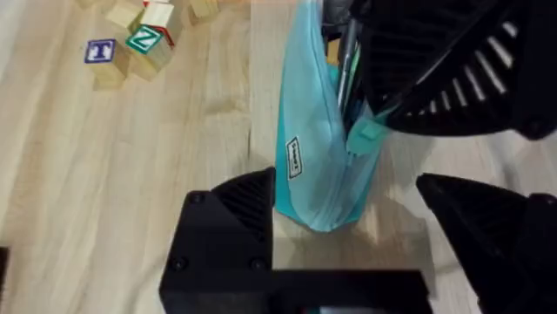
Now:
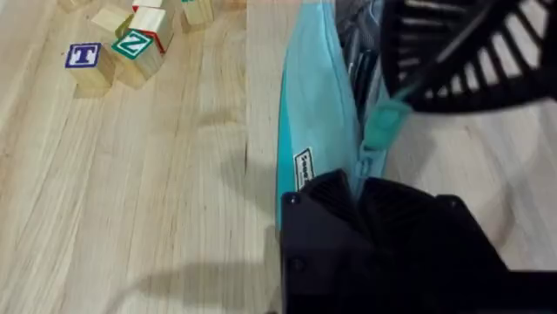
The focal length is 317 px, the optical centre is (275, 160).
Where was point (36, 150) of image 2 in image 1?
[62, 138]
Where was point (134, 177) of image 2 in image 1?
[149, 162]
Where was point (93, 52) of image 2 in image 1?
[109, 48]
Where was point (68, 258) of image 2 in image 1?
[93, 233]
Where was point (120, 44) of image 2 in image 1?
[133, 40]
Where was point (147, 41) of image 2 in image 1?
[157, 36]
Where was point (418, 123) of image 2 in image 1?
hidden
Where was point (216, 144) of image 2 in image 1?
[222, 131]
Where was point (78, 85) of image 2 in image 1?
[96, 78]
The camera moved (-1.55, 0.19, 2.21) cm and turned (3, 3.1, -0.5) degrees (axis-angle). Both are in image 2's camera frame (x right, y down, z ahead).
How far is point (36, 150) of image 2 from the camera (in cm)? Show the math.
In image 1: (62, 138)
Lens distortion: small
Without the rotation = (62, 138) rotated by (-3, -3.1, 0.5) degrees = (37, 152)
Disparity in y = 152 − 150 = 2 px, too small to triangulate
Estimated depth ≈ 28.9 cm
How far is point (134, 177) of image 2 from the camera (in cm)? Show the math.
In image 1: (149, 162)
Lens distortion: small
Without the rotation = (149, 162) rotated by (-3, -3.1, 0.5) degrees = (128, 178)
Disparity in x = 128 − 134 = -6 px, too small to triangulate
Estimated depth ≈ 27.9 cm
